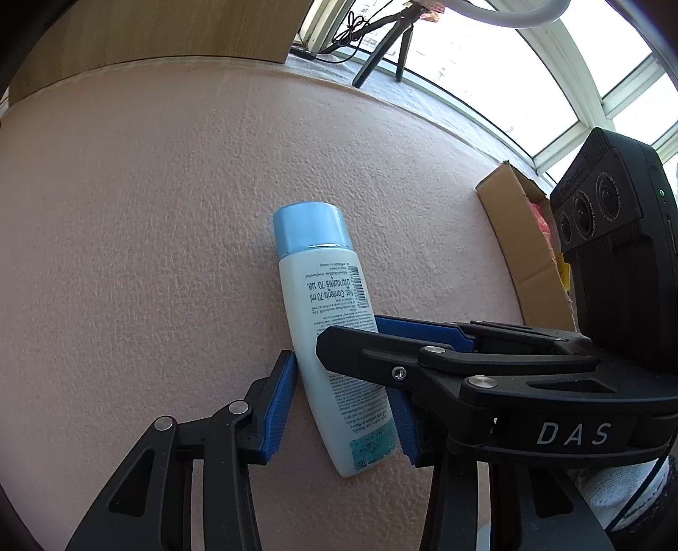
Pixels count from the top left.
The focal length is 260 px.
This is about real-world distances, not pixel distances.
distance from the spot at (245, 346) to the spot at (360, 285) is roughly 6.7 centimeters
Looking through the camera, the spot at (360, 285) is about 13.2 centimeters away.
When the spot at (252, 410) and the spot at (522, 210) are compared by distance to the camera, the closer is the spot at (252, 410).
